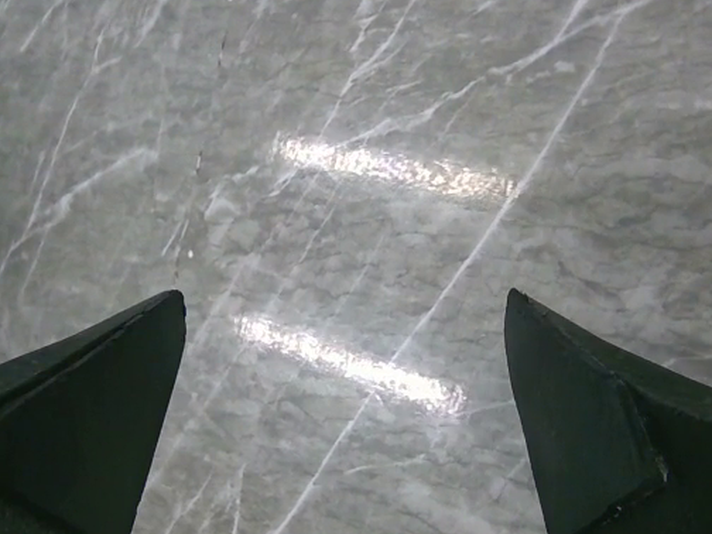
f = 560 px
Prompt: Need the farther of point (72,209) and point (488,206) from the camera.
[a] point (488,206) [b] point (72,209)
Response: [b] point (72,209)

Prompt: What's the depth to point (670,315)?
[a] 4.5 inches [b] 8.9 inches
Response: [b] 8.9 inches

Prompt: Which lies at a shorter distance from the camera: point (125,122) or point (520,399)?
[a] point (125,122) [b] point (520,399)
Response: [b] point (520,399)

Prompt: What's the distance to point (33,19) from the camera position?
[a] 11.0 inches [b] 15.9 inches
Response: [b] 15.9 inches

